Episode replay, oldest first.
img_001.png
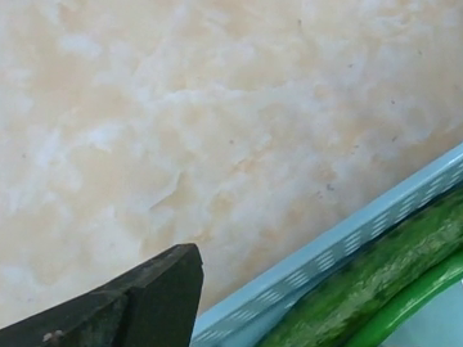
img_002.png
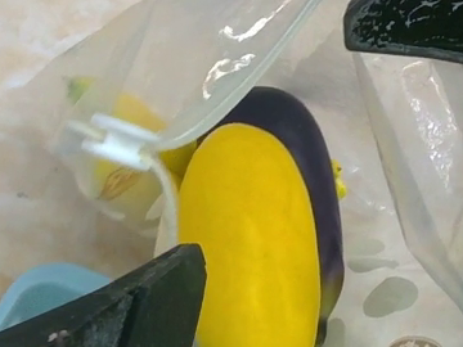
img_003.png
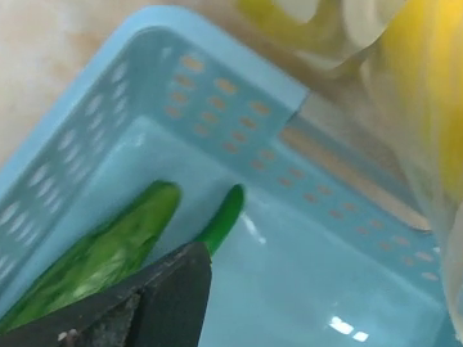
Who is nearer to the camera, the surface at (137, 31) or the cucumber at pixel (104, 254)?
surface at (137, 31)
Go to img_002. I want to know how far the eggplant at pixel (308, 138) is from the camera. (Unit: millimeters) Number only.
288
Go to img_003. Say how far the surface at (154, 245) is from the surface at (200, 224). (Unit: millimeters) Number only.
22
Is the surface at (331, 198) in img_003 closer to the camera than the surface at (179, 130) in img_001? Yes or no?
yes
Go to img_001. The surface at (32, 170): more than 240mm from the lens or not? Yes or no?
yes
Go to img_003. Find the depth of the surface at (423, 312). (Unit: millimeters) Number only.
282
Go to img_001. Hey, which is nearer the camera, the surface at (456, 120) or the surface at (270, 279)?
surface at (270, 279)
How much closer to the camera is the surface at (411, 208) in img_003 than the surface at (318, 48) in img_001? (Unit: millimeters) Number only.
104
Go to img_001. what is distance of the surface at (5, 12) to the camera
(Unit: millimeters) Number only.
368
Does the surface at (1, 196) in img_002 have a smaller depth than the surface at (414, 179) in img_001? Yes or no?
no
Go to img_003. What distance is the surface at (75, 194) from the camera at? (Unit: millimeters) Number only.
258
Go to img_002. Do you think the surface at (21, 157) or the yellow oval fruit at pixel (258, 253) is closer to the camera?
yellow oval fruit at pixel (258, 253)
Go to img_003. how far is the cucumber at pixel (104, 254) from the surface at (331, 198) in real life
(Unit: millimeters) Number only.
98
